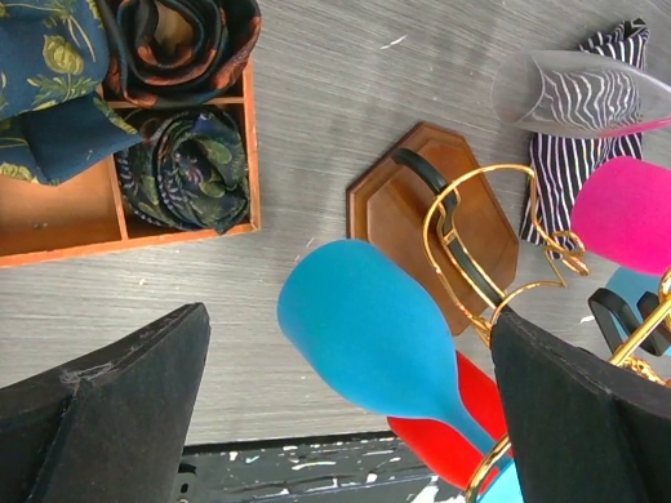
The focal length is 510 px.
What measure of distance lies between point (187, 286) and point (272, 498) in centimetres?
25.5

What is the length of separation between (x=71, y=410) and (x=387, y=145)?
37.8cm

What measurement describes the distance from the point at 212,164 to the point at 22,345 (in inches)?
7.54

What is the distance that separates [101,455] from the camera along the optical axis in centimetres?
8.8

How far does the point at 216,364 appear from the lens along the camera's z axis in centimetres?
43.3

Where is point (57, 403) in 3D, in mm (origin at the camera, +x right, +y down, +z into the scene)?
(-42, 23, 77)

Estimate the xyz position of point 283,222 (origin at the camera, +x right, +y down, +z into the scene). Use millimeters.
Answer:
(-42, -24, 414)

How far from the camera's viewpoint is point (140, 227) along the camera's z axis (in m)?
0.332

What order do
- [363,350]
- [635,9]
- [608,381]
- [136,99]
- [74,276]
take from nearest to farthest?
[608,381] < [363,350] < [136,99] < [74,276] < [635,9]

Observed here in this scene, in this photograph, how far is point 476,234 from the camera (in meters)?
0.484

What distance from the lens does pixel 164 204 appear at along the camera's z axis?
0.313 metres

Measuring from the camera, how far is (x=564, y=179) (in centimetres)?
50.7

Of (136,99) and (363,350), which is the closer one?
(363,350)

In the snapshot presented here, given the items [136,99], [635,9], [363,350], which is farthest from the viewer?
[635,9]

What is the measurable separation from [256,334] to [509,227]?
10.73 inches

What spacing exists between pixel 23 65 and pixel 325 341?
0.193 metres

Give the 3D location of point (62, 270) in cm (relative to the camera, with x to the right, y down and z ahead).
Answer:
(-18.9, 1.3, 35.6)

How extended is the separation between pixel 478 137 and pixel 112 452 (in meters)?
0.436

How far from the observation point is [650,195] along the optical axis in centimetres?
35.3

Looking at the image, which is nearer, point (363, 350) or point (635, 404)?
point (635, 404)

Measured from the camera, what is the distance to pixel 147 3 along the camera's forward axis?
27.7 cm

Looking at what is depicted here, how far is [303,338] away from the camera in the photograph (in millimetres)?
280

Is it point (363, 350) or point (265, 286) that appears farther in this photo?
point (265, 286)
